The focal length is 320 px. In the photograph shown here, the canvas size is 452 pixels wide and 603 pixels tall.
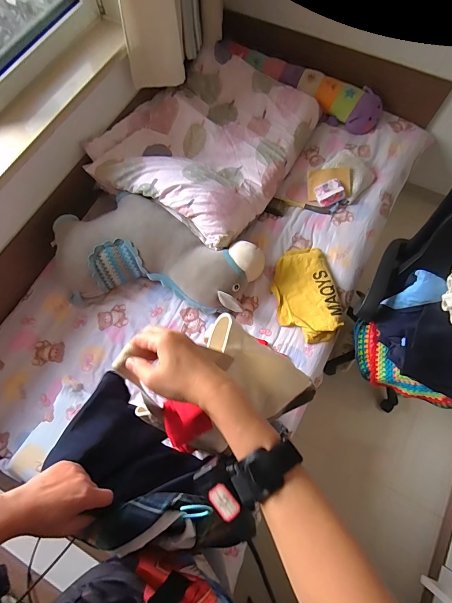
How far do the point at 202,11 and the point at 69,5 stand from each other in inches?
20.62

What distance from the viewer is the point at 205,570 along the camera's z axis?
1.942 feet

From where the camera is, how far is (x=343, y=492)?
1.62 m

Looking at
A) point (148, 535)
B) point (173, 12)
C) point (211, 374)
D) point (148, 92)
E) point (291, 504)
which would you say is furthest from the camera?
point (148, 92)

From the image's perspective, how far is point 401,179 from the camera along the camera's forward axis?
4.854ft

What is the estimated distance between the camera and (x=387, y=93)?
164.4cm

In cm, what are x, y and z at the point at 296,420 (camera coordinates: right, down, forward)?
(25.6, 43.3, 115.4)

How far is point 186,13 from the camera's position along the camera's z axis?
128.5 cm

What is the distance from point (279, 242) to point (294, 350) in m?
0.48

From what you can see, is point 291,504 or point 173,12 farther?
point 173,12

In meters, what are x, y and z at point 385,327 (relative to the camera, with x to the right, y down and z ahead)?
(0.548, 0.090, 1.089)

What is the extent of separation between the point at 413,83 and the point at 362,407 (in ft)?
5.33

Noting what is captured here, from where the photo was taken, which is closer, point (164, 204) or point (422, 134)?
point (164, 204)

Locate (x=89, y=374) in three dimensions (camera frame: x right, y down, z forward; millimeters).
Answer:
(-522, 282, 1216)

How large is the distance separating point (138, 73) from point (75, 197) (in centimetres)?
56.0

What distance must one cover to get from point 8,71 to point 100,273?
72.2 centimetres

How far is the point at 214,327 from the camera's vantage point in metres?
0.70

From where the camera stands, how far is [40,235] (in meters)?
1.25

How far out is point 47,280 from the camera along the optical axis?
1.29m

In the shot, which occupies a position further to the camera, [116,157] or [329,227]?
[329,227]

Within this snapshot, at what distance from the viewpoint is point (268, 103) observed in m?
1.50

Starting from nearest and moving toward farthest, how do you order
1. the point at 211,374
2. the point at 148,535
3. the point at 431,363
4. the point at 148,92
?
the point at 211,374 → the point at 148,535 → the point at 431,363 → the point at 148,92

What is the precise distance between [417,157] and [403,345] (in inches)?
41.61
